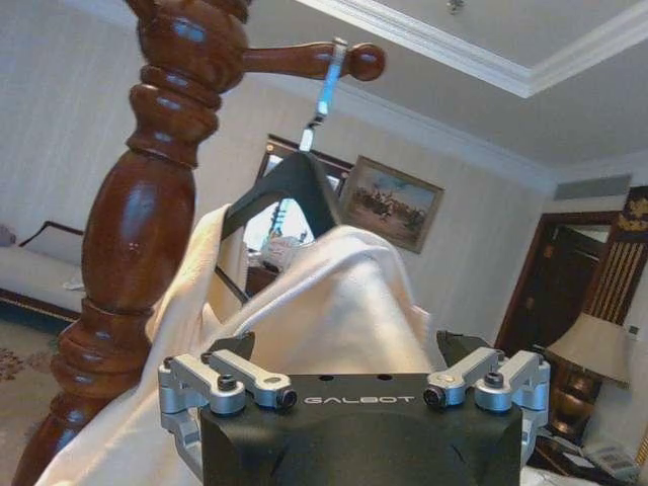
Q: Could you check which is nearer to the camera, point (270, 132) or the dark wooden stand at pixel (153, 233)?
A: The dark wooden stand at pixel (153, 233), it seems.
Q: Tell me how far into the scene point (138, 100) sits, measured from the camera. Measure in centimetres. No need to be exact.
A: Its depth is about 31 cm.
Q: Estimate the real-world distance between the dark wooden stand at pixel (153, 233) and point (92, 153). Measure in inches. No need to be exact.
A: Looks like 134 in.
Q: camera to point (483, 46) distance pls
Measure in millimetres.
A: About 2362 mm from the camera.
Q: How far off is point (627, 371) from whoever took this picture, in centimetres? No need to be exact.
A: Close to 222 cm.
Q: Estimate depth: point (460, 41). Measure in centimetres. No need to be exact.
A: Roughly 238 cm.
